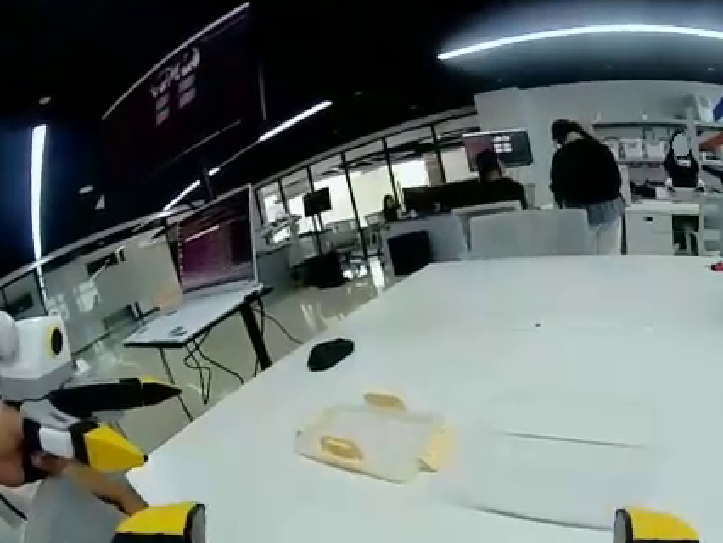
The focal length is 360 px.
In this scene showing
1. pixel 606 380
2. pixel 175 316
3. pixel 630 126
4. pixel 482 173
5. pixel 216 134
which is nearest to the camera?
pixel 606 380

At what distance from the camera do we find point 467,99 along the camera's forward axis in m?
4.974

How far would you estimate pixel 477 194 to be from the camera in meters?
2.353

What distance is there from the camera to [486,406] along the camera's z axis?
15.79 inches

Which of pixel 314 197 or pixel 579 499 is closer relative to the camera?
pixel 579 499

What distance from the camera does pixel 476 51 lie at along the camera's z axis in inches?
139.40

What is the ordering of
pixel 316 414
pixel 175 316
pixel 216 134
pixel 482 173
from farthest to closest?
pixel 482 173 > pixel 175 316 > pixel 216 134 > pixel 316 414

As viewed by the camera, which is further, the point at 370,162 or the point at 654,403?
the point at 370,162

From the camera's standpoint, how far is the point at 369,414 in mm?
449

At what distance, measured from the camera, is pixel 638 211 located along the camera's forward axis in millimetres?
2106

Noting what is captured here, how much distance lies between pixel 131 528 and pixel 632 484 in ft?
1.174

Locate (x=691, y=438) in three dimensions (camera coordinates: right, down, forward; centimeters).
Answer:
(33.7, 15.4, 21.7)

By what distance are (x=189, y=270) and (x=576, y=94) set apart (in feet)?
17.144

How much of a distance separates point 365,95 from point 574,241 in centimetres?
423.9

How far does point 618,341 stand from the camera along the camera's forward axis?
0.450m

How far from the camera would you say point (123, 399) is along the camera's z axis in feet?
0.934

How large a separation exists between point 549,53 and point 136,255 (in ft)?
20.838

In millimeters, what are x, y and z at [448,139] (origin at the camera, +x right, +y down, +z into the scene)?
(1321, -2152, 5349)

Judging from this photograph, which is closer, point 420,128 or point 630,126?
point 630,126

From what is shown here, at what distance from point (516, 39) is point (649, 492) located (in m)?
4.152

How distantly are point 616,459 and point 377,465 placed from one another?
25.5cm

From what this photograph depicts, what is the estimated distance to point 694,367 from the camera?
31.8 cm

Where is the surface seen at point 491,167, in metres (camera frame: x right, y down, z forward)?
(0.877, -0.762, 2.324)
